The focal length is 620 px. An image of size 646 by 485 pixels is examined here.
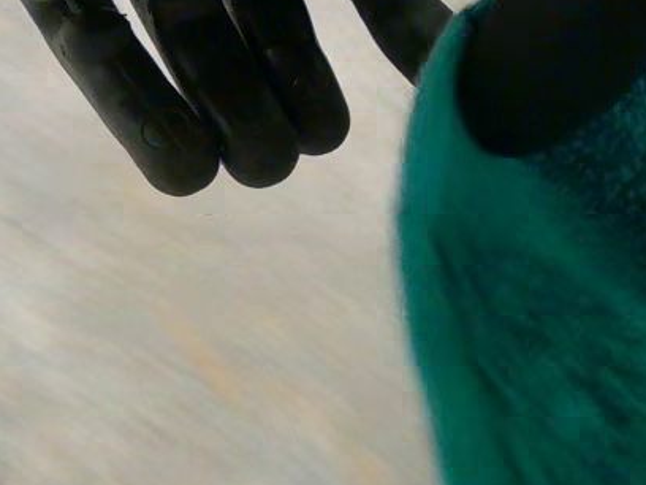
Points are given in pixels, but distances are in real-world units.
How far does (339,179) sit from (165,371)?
223 millimetres

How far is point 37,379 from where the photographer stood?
56.6cm

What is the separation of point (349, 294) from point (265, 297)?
0.074m

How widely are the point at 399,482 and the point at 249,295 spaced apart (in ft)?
0.628

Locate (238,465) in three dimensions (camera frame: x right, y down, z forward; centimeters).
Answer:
(-6.7, 17.5, 50.6)

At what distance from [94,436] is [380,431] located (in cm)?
24.5

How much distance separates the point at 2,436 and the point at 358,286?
0.340 metres

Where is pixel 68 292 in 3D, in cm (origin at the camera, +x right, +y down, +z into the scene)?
(-23.6, 4.6, 58.2)

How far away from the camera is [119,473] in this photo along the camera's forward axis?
1.728 ft

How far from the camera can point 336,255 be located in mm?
531

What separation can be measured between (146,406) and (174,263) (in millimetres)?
124

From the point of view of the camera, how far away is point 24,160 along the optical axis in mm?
631

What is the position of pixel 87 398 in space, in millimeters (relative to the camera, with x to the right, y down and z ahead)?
(-204, 135, 551)

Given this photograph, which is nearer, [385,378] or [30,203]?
[385,378]

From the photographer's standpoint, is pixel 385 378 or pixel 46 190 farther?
pixel 46 190

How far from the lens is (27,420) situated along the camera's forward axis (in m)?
0.557

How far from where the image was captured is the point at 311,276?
53.2 cm

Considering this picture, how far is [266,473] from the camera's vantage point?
499 millimetres

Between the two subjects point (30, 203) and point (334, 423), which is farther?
point (30, 203)

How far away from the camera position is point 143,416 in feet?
1.759

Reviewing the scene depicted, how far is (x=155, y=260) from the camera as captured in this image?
1.874 feet
